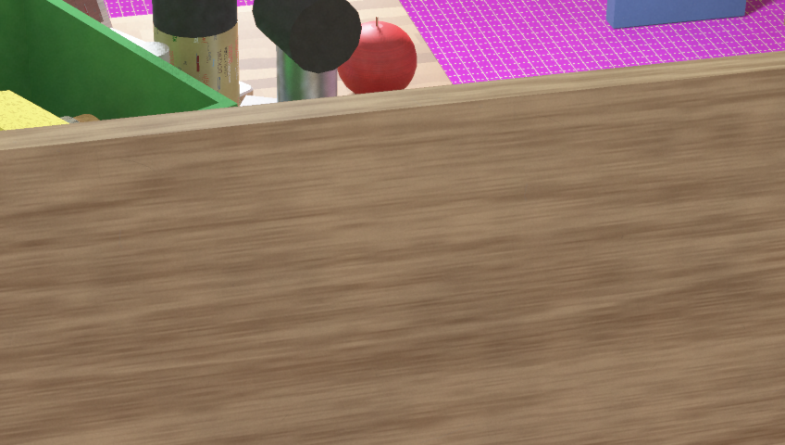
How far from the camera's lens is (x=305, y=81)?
1.640 m

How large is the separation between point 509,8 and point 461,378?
280.8cm

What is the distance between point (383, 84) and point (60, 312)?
98.3 centimetres

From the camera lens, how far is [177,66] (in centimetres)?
173.1

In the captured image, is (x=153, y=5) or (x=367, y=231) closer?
(x=367, y=231)

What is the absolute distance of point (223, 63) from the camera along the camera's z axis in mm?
1739

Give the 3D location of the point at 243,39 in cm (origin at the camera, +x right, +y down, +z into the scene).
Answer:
(-15.8, -19.5, 206.8)

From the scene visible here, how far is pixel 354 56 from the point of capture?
1908 millimetres

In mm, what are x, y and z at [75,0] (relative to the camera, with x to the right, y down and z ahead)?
(-332, -232, 2028)

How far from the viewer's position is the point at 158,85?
150.5cm

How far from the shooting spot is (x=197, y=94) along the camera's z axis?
146.4cm

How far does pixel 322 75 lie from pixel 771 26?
2.260m

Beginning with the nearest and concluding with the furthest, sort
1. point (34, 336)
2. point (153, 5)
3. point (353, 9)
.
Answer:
point (34, 336) < point (353, 9) < point (153, 5)

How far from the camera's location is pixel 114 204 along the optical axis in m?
0.936

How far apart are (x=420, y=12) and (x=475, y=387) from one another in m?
2.774

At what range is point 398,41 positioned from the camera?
1.913m

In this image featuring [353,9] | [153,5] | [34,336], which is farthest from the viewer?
[153,5]

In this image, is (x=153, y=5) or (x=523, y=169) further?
(x=153, y=5)

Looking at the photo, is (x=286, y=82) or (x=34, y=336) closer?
(x=34, y=336)

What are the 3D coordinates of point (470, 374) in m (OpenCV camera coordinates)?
(0.042, 0.081, 1.042)

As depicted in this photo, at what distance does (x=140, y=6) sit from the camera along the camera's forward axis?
148.84 inches

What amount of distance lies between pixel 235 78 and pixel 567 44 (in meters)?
1.964

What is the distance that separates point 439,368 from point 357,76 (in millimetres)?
906
